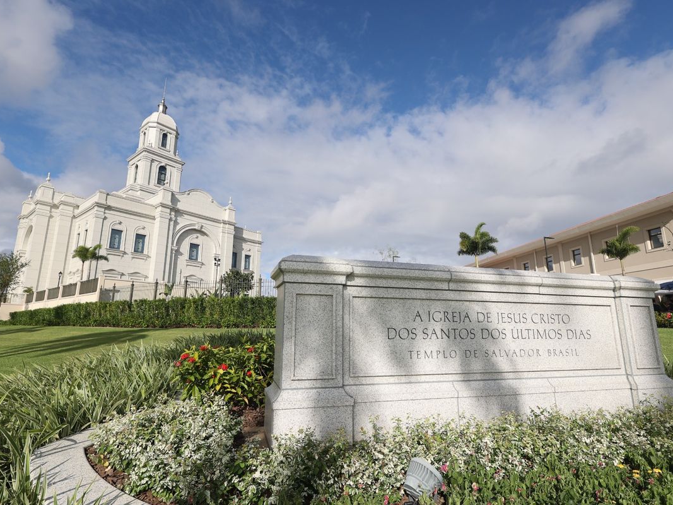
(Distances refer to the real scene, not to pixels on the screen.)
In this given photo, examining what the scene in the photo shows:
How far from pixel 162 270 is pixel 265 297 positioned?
2420cm

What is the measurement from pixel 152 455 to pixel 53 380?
2.77 metres

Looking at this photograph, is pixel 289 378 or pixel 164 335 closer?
pixel 289 378

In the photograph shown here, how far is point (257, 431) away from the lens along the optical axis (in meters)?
4.02

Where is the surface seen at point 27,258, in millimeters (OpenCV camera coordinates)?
(-30923, 628, 36166)

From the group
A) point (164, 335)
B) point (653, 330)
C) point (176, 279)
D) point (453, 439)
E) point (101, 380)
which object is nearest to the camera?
point (453, 439)

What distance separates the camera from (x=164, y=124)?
4442 cm

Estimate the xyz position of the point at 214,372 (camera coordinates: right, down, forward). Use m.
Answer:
(-1.45, 1.42, 4.32)

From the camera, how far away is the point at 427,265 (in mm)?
4461

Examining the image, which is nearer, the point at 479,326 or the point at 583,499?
the point at 583,499

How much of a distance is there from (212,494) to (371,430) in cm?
173

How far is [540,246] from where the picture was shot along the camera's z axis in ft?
102

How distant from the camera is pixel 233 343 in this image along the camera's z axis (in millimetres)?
6679

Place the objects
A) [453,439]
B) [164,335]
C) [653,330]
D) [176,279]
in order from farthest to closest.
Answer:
[176,279], [164,335], [653,330], [453,439]

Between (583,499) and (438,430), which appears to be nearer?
(583,499)

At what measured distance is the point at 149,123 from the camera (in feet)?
144

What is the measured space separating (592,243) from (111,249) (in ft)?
130

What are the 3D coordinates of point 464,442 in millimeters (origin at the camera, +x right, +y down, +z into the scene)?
(1161, 1730, 3368)

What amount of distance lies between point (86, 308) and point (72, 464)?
22.6m

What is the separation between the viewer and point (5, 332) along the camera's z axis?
16.6 meters

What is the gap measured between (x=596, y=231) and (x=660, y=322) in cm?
1171

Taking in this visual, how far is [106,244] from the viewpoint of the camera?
33.1m

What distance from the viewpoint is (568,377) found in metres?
4.81
